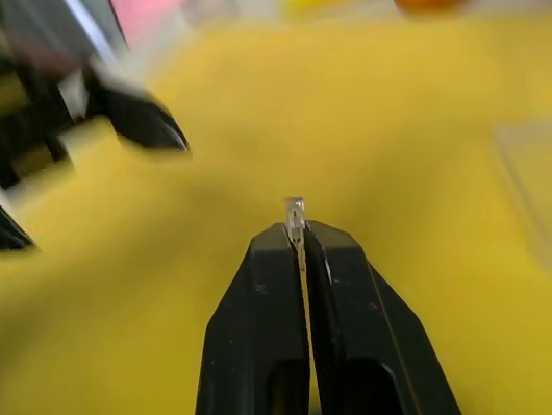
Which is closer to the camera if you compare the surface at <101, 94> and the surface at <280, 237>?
Depth-wise, of the surface at <101, 94> and the surface at <280, 237>, the nearer is the surface at <280, 237>.

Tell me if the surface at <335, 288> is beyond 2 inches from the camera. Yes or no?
yes

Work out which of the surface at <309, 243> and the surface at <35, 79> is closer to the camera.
Depth-wise, of the surface at <309, 243> and the surface at <35, 79>, the nearer is the surface at <309, 243>.

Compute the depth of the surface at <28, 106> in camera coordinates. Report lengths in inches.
From where the picture was taken, the surface at <28, 106> is about 6.9 inches away.

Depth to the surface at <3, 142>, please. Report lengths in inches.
The image puts the surface at <3, 142> at a depth of 6.7 inches.

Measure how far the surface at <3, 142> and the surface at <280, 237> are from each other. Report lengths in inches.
The distance from the surface at <3, 142> to the surface at <280, 237> is 5.9 inches.

